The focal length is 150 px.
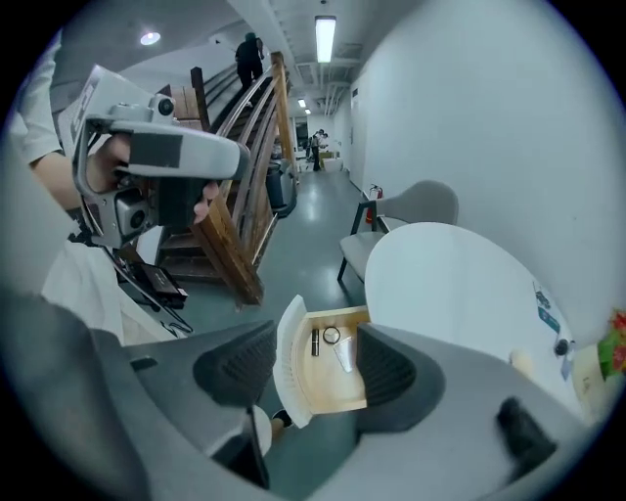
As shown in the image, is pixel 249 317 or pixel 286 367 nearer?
pixel 286 367

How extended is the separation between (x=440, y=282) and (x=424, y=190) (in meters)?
0.657

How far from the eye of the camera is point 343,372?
0.323 meters

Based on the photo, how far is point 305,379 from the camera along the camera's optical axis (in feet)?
1.018

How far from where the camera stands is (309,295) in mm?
1114

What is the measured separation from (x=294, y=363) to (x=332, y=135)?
519.7cm

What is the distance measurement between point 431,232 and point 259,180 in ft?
5.009

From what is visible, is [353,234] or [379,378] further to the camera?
[353,234]

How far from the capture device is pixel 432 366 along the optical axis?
0.130ft

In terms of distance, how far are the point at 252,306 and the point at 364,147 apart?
2.630 m

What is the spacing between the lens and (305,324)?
34.4 centimetres

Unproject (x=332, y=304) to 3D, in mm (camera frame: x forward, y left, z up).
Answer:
(1043, -106, -403)

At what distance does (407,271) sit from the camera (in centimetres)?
27.4

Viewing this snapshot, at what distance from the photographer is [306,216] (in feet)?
6.616

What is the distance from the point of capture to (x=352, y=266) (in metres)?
0.725

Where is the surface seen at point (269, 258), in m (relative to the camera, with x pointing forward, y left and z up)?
(1.426, 0.477, -0.089)

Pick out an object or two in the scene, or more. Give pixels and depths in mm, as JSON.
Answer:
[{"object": "dark stick", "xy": [316, 341], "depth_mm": 380}]

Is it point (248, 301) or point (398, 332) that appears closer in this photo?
point (398, 332)
